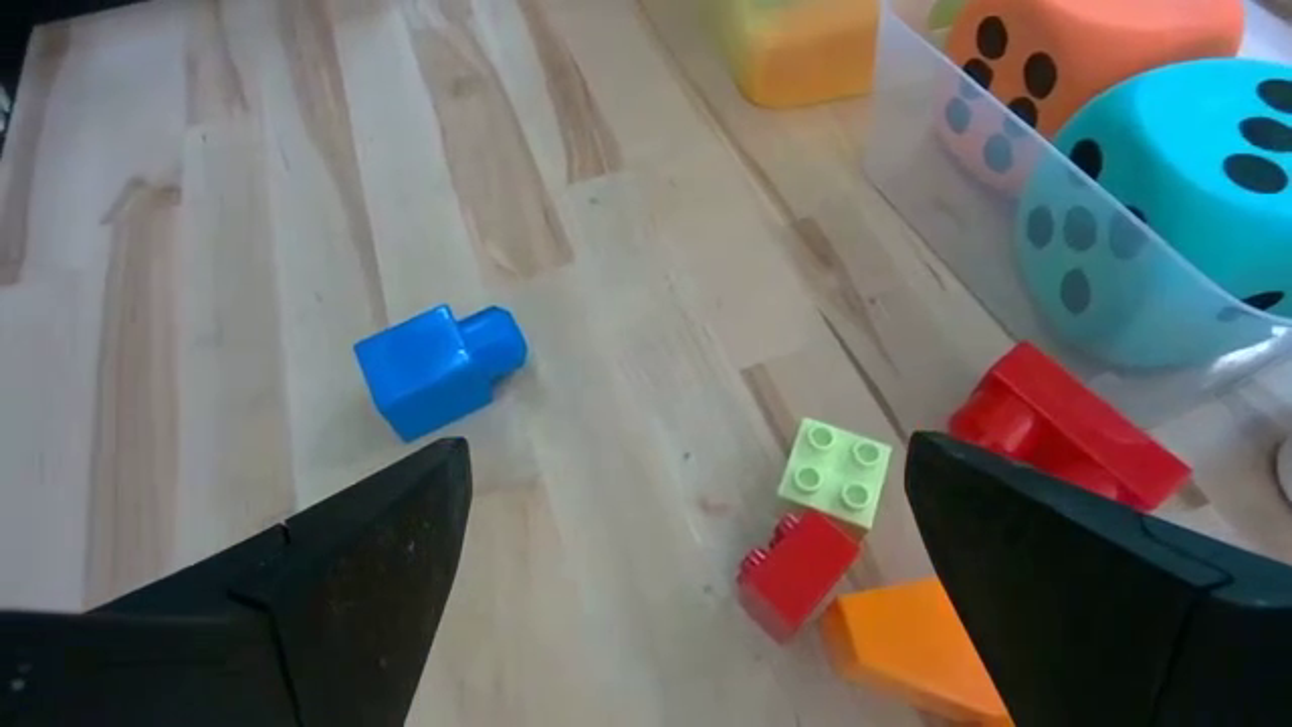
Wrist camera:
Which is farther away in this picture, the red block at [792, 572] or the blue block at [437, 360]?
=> blue block
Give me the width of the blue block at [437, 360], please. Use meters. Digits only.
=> 0.058
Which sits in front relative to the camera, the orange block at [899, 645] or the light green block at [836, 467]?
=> orange block
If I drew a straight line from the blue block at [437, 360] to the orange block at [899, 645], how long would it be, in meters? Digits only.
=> 0.176
